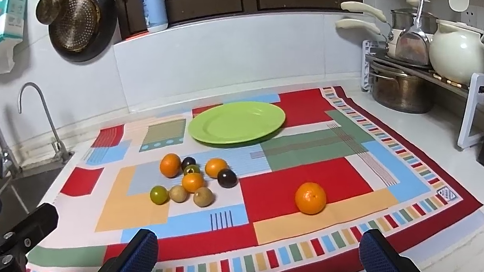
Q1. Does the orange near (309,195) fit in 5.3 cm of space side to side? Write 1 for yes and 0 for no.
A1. 1

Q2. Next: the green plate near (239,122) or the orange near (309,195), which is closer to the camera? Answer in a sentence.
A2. Comparing how far the green plate near (239,122) and the orange near (309,195) are from the camera, the nearer is the orange.

